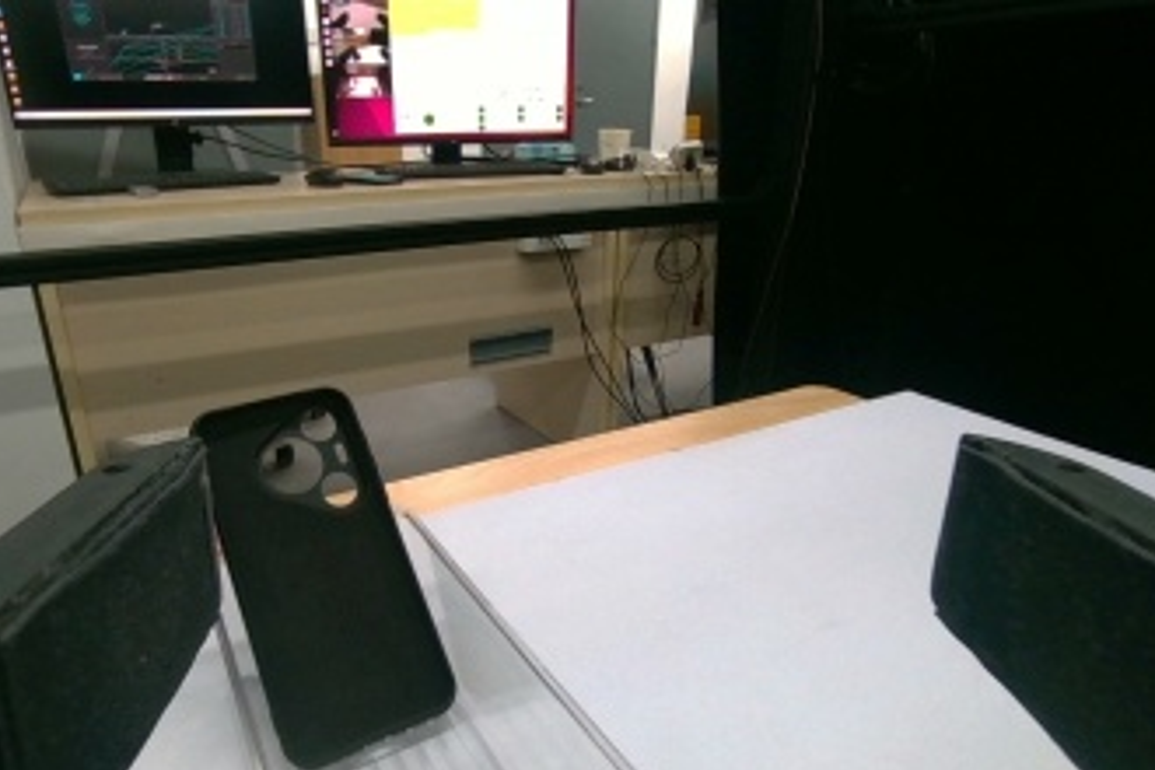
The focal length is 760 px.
Let's figure out how wide the black phone case at (344, 635) is.
about 0.076 meters
What does the black phone case at (344, 635) measure lengthwise?
about 0.164 meters
